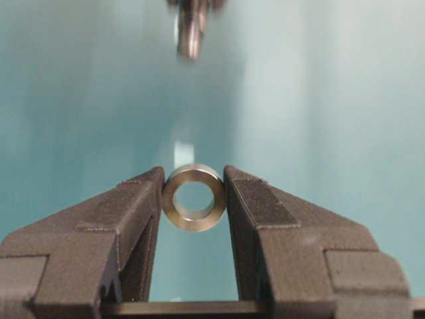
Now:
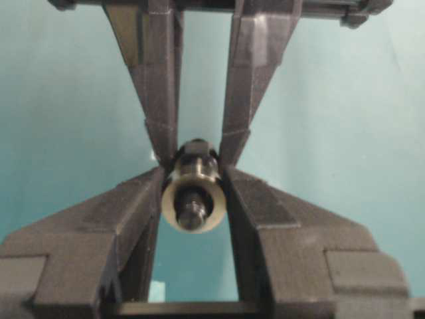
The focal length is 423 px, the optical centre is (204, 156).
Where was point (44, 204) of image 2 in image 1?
[86, 103]
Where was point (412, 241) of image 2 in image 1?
[406, 131]
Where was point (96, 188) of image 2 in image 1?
[129, 89]
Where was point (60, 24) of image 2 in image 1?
out of view
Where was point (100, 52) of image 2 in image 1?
out of view
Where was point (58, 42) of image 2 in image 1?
out of view
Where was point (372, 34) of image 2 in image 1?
out of view
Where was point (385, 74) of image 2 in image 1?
out of view
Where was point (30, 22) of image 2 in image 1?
out of view
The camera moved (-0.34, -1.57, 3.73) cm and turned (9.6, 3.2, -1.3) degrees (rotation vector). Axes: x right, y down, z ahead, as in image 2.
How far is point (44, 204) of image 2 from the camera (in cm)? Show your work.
Match in image 1: (86, 103)
Lens distortion: small
With the camera's turn undone = (86, 103) rotated by (-9.6, -3.2, 1.3) degrees = (61, 171)
Shift in y = 171 − 204 = -33 px
Pixels from centre = 171 − 156 = 15 px
Depth = (focal length × move down − pixels from centre × move ahead) ÷ shift = (423 × (-1.57) − 15 × 3.73) ÷ (-33) = (-664.11 − 55.95) ÷ (-33) = -720.06 ÷ (-33) = 21.8 cm
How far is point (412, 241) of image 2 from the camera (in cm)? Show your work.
Match in image 1: (406, 131)
Lens distortion: small
With the camera's turn undone = (406, 131) rotated by (-9.6, -3.2, 1.3) degrees = (378, 206)
Shift in y = 206 − 241 = -35 px
Pixels from centre = 206 − 156 = 50 px
Depth = (focal length × move down − pixels from centre × move ahead) ÷ shift = (423 × (-1.57) − 50 × 3.73) ÷ (-35) = (-664.11 − 186.5) ÷ (-35) = -850.61 ÷ (-35) = 24.3 cm
